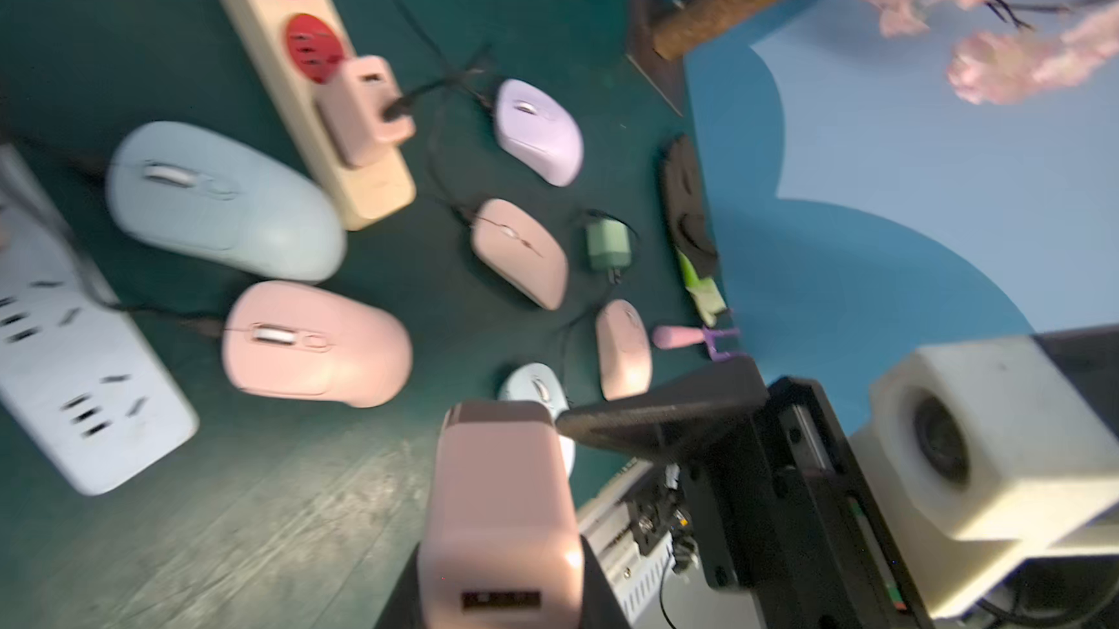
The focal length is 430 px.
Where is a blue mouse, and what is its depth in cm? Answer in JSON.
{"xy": [207, 199], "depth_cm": 20.5}
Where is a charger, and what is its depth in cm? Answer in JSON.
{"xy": [358, 94], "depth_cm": 21.4}
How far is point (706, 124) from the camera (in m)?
0.690
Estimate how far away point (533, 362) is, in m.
0.358
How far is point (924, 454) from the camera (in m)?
0.116
